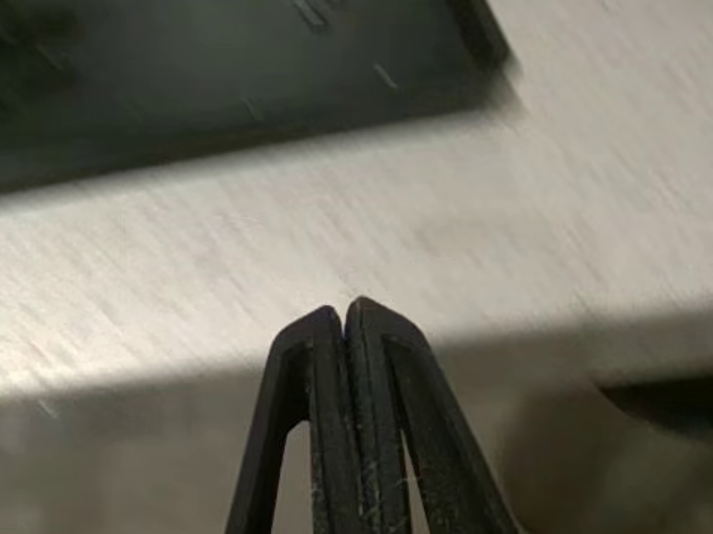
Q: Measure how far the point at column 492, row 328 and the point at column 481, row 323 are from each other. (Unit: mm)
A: Approximately 3 mm
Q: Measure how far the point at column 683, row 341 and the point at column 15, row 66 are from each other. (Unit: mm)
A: Approximately 207 mm
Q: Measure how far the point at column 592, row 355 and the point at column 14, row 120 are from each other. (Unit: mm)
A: Approximately 175 mm
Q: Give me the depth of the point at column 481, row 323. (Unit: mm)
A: Approximately 251 mm
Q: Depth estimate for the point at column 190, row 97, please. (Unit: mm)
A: Approximately 284 mm
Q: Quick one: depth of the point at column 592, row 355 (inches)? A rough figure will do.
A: Approximately 10 in
